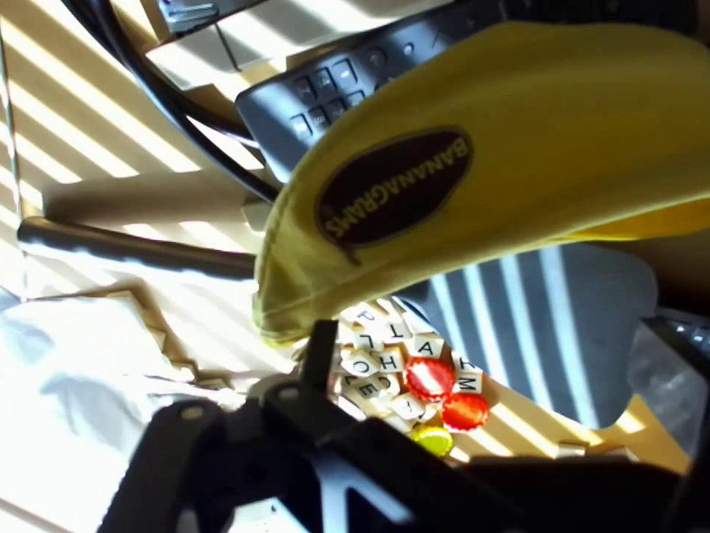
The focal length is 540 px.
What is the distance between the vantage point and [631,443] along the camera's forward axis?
34.9cm

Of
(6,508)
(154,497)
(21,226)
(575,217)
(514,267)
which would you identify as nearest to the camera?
(154,497)

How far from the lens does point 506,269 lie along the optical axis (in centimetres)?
25.0

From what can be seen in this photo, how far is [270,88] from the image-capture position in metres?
0.23

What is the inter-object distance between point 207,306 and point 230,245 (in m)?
0.06

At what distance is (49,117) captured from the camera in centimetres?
29.2

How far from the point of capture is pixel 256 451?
113 mm

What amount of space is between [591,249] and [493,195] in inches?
3.59

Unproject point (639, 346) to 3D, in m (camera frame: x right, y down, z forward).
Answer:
(0.083, 0.023, 0.153)

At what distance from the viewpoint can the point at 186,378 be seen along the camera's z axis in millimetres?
396

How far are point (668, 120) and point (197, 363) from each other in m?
0.33

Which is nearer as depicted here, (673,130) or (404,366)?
(673,130)

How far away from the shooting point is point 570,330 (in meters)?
0.24

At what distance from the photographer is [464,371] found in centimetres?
33.5

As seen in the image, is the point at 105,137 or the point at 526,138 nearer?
the point at 526,138

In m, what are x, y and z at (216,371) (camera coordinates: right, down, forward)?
(-0.099, 0.076, 0.395)

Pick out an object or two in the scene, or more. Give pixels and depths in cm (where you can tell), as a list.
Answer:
- grey spatula (538, 325): 24.8 cm
- black keyboard (324, 95): 22.5 cm
- banana purse (517, 141)
- yellow cap (434, 441)

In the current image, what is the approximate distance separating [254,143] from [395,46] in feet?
0.30
